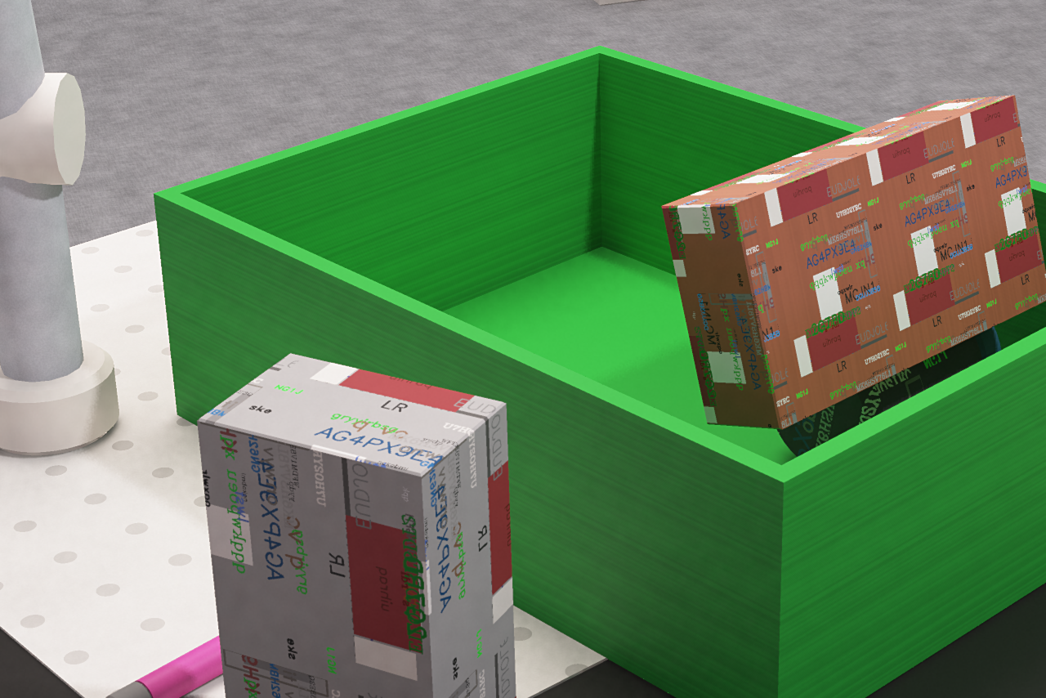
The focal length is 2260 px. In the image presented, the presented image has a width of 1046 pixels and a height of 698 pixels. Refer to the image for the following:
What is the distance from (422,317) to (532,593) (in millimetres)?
126

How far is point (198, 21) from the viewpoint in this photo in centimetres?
453.5

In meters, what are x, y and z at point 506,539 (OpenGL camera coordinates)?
(-0.006, -0.069, -0.817)

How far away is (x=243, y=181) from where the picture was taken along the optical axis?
1.11 metres

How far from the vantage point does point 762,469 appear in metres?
0.83

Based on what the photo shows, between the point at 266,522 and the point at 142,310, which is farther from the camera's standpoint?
the point at 142,310

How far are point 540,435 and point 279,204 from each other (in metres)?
0.27

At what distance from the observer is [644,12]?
450.9 centimetres

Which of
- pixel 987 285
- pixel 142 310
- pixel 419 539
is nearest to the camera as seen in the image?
pixel 419 539

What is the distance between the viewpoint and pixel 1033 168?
3.71m

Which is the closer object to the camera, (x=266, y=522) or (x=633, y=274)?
(x=266, y=522)

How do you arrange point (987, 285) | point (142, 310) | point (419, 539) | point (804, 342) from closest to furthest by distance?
point (419, 539) < point (804, 342) < point (987, 285) < point (142, 310)

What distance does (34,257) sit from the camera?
42.04 inches

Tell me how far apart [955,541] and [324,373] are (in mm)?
272

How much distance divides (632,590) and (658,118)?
399mm

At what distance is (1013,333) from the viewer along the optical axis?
1096mm

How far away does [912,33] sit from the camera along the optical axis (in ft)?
14.26

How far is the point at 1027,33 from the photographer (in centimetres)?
432.7

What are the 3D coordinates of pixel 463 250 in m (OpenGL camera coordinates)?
(-0.032, 0.053, -1.227)

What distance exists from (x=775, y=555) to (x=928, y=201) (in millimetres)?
222

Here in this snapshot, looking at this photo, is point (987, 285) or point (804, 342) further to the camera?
point (987, 285)

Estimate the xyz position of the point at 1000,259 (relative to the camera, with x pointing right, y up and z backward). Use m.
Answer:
(0.215, 0.040, -1.016)

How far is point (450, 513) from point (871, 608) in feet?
0.66
